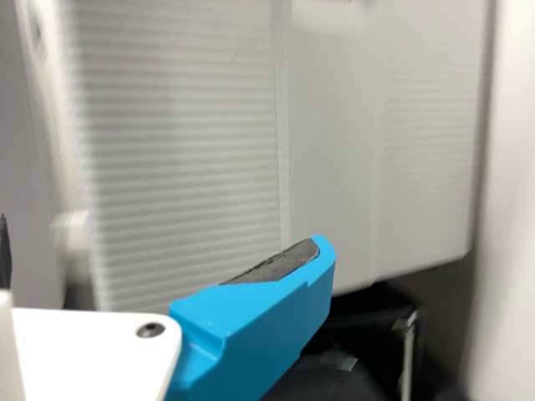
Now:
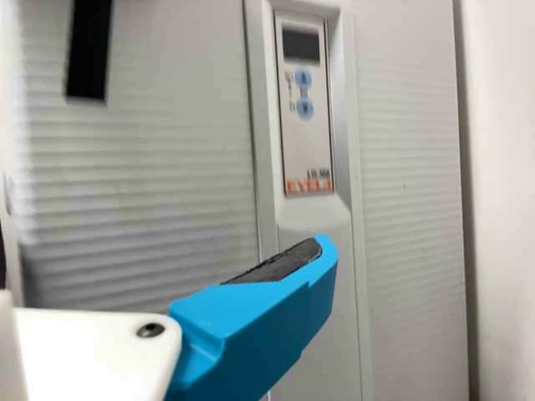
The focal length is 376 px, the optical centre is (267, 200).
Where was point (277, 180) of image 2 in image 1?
out of view
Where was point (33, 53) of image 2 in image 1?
out of view
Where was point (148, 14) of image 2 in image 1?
out of view
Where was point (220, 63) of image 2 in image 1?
out of view
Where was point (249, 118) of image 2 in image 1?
out of view
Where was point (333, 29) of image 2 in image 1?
out of view
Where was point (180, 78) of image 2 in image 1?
out of view
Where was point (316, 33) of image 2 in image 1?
out of view
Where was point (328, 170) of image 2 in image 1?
out of view
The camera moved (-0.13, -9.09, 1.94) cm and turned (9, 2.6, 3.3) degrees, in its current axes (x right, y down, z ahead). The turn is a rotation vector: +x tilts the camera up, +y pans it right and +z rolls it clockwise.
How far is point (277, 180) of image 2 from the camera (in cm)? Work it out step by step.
Same point in image 1: out of view, so can't triangulate
Estimated depth: about 17.6 cm
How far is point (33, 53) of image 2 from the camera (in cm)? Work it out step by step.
Same point in image 1: out of view, so can't triangulate
Estimated depth: about 13.7 cm
